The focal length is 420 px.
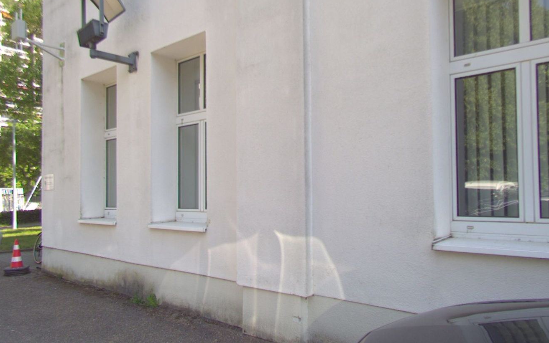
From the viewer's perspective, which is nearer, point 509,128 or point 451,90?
point 451,90

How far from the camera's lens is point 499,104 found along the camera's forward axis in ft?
12.0

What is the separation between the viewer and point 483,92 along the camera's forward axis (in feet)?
12.2

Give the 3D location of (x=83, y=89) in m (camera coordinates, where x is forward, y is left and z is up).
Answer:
(6.97, 3.13, 1.31)

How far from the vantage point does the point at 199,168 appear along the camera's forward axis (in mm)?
5455

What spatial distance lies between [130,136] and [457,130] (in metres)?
4.30

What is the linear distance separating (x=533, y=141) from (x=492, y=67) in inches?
29.5

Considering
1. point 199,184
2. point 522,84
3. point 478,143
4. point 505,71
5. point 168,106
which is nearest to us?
point 522,84

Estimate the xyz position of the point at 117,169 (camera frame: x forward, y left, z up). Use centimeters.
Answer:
(604, 225, 2)

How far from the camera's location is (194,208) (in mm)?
6157

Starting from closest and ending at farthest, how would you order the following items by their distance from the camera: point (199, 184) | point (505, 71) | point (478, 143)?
point (505, 71), point (478, 143), point (199, 184)

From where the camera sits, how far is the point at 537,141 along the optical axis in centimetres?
298

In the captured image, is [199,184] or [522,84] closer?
[522,84]

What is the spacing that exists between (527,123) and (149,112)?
14.3 ft

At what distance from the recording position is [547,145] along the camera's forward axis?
2.99 meters

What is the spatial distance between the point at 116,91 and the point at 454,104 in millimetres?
4729

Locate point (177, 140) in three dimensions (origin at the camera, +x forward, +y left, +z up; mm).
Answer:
(5813, 1341, 418)

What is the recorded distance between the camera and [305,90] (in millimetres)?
3769

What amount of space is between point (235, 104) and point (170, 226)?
6.92 ft

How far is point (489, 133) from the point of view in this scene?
3.61 meters

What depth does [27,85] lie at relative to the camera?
18571 mm

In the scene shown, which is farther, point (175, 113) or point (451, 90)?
point (175, 113)

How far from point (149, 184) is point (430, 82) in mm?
3784
